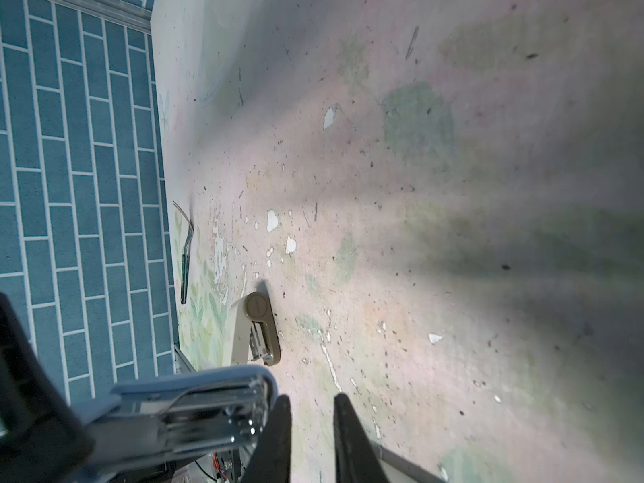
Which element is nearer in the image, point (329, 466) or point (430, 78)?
point (430, 78)

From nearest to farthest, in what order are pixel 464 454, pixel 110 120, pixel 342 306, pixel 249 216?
pixel 464 454
pixel 342 306
pixel 249 216
pixel 110 120

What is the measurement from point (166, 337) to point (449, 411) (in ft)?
2.330

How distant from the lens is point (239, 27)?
0.892 ft

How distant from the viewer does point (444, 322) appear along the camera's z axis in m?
0.129

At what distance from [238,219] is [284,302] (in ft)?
0.381

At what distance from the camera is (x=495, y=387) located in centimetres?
11.4

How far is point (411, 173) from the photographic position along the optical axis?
0.455 feet

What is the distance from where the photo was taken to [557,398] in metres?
0.099

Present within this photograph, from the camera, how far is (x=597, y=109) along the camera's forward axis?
0.296ft

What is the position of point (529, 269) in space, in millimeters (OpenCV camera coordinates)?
(76, 10, 105)

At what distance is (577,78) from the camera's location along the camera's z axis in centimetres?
9.3

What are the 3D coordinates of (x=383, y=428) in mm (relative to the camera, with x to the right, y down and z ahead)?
(36, 105, 160)

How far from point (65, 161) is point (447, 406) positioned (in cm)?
76.3

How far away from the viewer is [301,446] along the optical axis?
232 mm

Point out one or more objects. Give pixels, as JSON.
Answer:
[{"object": "stapler", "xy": [190, 401]}]

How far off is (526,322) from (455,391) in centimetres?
4.5
